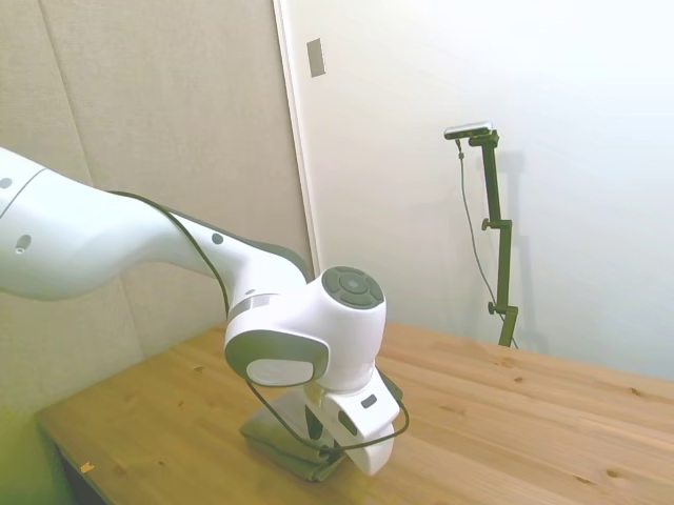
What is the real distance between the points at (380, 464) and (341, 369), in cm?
14.9
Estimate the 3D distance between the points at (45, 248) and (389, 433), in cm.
40.8
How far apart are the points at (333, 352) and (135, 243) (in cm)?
22.7
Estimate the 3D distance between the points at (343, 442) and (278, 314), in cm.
23.1
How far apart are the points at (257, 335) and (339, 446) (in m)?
0.260
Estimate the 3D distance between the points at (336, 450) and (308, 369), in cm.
22.3
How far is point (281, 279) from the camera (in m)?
0.477
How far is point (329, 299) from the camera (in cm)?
41.7
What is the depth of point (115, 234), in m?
0.363
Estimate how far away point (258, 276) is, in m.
0.478
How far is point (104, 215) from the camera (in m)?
0.360
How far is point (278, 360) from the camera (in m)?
0.420
